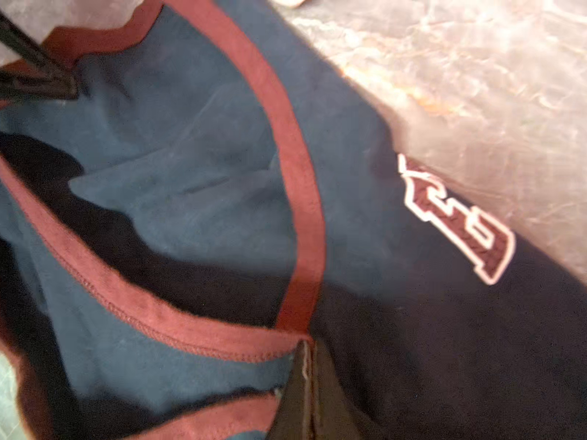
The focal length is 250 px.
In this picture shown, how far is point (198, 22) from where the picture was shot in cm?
16.3

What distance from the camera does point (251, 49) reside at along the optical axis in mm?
153

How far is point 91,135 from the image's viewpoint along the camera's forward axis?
6.20 inches

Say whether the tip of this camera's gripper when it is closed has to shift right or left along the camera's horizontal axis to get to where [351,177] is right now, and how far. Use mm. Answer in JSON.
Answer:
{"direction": "right", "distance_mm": 26}

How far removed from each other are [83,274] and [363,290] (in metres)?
0.138

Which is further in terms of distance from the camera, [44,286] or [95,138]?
[95,138]

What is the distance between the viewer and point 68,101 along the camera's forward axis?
16.5 cm

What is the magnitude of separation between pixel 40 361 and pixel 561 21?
0.349 meters

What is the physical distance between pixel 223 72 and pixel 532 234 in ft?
0.662

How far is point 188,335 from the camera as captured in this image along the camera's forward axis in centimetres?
11.8

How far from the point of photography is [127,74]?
0.167 metres

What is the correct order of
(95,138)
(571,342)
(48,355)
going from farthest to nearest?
(95,138) > (48,355) > (571,342)

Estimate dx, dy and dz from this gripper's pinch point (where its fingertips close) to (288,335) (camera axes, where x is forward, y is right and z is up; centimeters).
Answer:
(2.0, -0.7, -0.1)

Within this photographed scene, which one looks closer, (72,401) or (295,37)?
(72,401)

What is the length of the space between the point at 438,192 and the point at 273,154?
0.294ft

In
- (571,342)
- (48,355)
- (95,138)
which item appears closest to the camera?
(571,342)

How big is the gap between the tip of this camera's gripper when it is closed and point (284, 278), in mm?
41

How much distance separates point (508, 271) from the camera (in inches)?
4.60

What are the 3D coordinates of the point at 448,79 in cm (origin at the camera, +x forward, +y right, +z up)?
(14.8, 9.8, 8.3)

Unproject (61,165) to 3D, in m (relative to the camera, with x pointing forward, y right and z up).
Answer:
(0.157, -0.140, 0.031)

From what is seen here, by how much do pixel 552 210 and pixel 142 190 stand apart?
22.9cm

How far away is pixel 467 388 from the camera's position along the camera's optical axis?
0.111 m

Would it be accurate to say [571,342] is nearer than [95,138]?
Yes

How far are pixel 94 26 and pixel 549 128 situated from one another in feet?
0.991

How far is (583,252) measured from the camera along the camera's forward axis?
0.409ft

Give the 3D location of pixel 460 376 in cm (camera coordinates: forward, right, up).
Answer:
(11.2, 7.8, -6.9)

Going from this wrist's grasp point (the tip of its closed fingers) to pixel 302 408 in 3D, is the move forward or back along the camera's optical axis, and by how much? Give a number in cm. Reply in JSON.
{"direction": "back", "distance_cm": 3.1}
